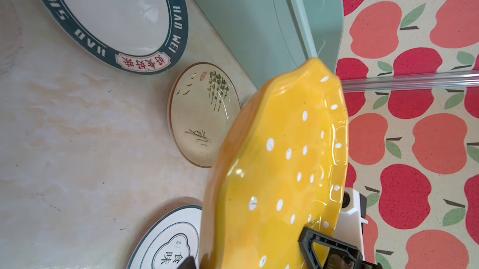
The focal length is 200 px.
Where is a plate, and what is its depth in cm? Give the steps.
Position in the image: (124, 18)
Edges: (61, 26), (188, 26)
Size in pixels = 188 - 61 = 127 px
Physical size ~ 16.1 cm
Depth = focal length * physical size / size in pixels = 200 * 16.1 / 127 = 25.4 cm
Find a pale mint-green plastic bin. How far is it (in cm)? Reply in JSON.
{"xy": [276, 19], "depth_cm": 32.5}
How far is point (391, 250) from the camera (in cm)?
58.3
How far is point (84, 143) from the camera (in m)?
0.237
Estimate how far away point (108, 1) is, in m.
0.243
